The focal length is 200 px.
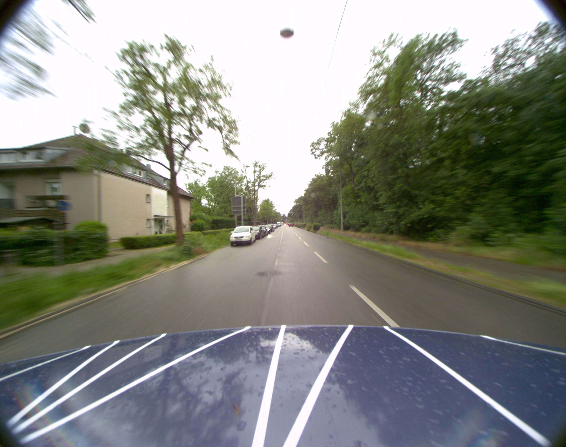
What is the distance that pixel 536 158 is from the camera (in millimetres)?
11092

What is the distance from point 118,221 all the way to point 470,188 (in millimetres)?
28983

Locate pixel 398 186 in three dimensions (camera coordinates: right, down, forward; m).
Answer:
(9.02, -2.91, 15.56)

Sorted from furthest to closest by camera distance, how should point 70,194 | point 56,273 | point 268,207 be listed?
point 268,207 > point 70,194 > point 56,273

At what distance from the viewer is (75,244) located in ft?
29.1

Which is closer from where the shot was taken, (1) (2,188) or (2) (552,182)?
(2) (552,182)

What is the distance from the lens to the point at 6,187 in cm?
1673

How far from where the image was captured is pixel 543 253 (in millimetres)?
8431

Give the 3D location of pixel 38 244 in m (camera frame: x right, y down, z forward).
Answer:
(-10.66, 0.92, 8.73)

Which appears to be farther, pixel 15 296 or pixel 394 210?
pixel 394 210

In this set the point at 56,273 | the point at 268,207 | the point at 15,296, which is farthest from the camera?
the point at 268,207

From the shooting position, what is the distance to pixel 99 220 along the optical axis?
15.8m

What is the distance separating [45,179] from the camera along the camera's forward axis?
16.0 meters

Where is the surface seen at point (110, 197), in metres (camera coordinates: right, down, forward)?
(-14.57, -2.18, 16.94)

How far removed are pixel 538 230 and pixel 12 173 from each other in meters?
36.8

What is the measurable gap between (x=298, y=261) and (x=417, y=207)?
509 inches

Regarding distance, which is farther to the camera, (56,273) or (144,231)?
(144,231)

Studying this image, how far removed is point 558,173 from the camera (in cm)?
1084

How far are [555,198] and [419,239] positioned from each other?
23.8 feet

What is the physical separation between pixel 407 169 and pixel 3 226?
27.4 metres

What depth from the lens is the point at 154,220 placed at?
22.4 m

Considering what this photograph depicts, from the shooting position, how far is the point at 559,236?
941 centimetres

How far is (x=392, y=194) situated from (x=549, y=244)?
9.28 m
